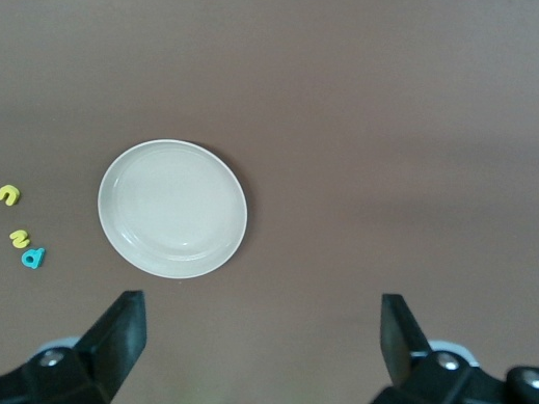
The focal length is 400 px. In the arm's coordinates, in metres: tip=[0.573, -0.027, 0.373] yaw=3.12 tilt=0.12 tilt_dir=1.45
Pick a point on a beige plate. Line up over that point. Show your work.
Beige plate: pixel (171, 208)
Going straight down, the gripper lands at: (285, 135)
Gap right in the picture ≈ -0.157 m
Gap up in the picture ≈ -0.099 m
Picture right, in the arm's axes = (cos(yaw), sin(yaw)) = (cos(3.12), sin(3.12)) = (-1.000, 0.022)
Picture up, in the arm's axes = (-sin(yaw), cos(yaw)) = (-0.022, -1.000)
Move = gap right · picture right + gap up · picture up = -0.157 · (-1.000, 0.022) + (-0.099) · (-0.022, -1.000) = (0.159, 0.096) m
Goal = tip + move = (0.573, -0.027) + (0.159, 0.096) = (0.732, 0.069) m
Length of the move = √(0.159² + 0.096²) = 0.186 m
Lined up already (within 0.02 m)? 0.186 ≥ 0.02, so no
